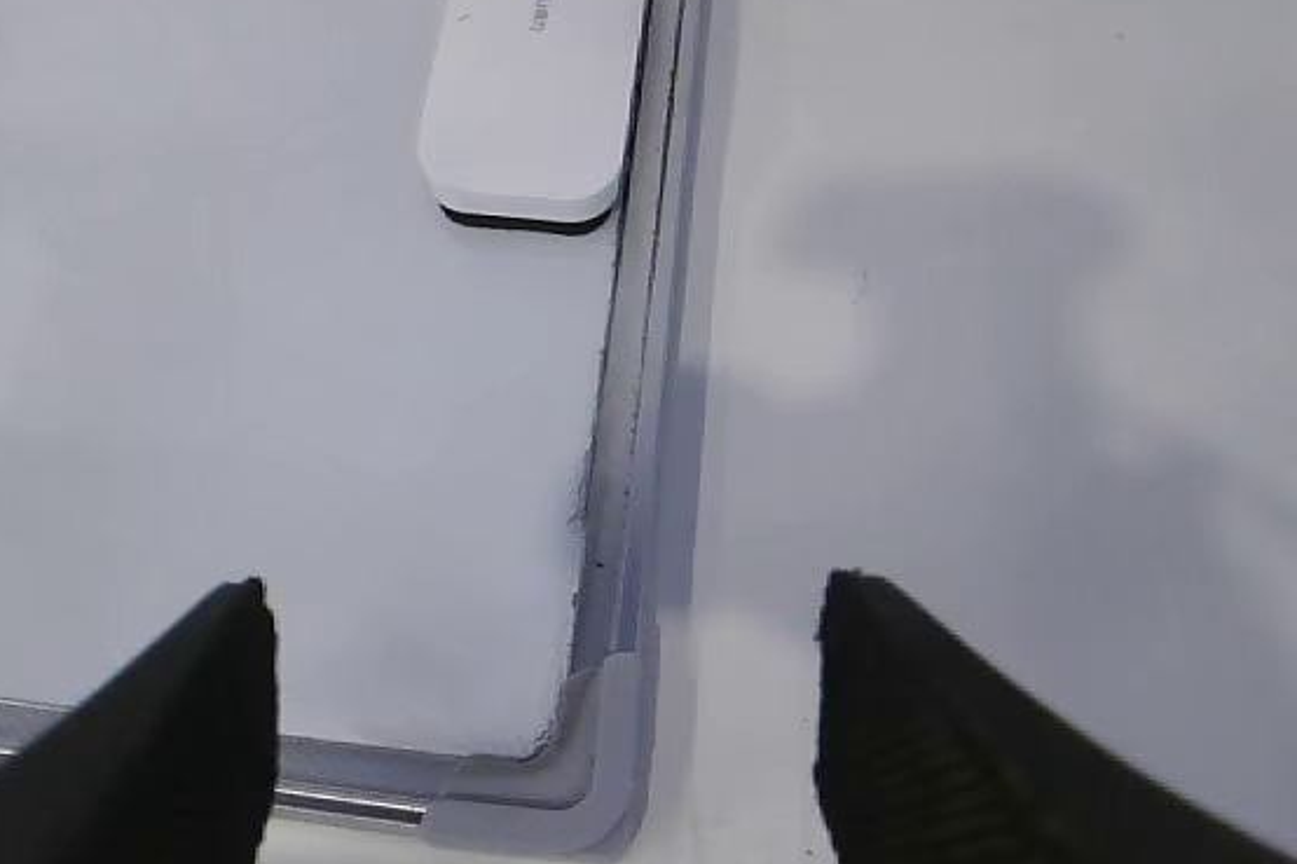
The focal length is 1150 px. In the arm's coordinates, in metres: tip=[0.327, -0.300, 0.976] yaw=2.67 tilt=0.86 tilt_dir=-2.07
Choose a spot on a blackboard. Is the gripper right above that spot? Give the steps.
Blackboard: pixel (609, 595)
Spot straight below the gripper: (510, 810)
Gap right in the image ≈ 0.026 m
Gap up in the image ≈ 0.051 m
Image right, in the arm's axes = (cos(yaw), sin(yaw)) = (cos(2.67), sin(2.67)) = (-0.891, 0.454)
Image up, in the arm's axes = (-sin(yaw), cos(yaw)) = (-0.454, -0.891)
Move = gap right · image right + gap up · image up = 0.026 · (-0.891, 0.454) + 0.051 · (-0.454, -0.891) = (-0.046, -0.034) m
New position = tip + move = (0.327, -0.300) + (-0.046, -0.034) = (0.281, -0.334) m
Length of the move = √((-0.046)² + (-0.034)²) = 0.057 m
Lined up (within 0.02 m)? 0.057 ≥ 0.02, so no
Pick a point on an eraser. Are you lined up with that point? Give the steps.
Eraser: pixel (534, 48)
Spot straight below the gripper: (510, 810)
Gap right in the image ≈ 0.009 m
Gap up in the image ≈ 0.217 m
Image right, in the arm's axes = (cos(yaw), sin(yaw)) = (cos(2.67), sin(2.67)) = (-0.891, 0.454)
Image up, in the arm's axes = (-sin(yaw), cos(yaw)) = (-0.454, -0.891)
Move = gap right · image right + gap up · image up = 0.009 · (-0.891, 0.454) + 0.217 · (-0.454, -0.891) = (-0.107, -0.189) m
New position = tip + move = (0.327, -0.300) + (-0.107, -0.189) = (0.220, -0.489) m
Length of the move = √((-0.107)² + (-0.189)²) = 0.217 m
Lined up (within 0.02 m)? 0.217 ≥ 0.02, so no
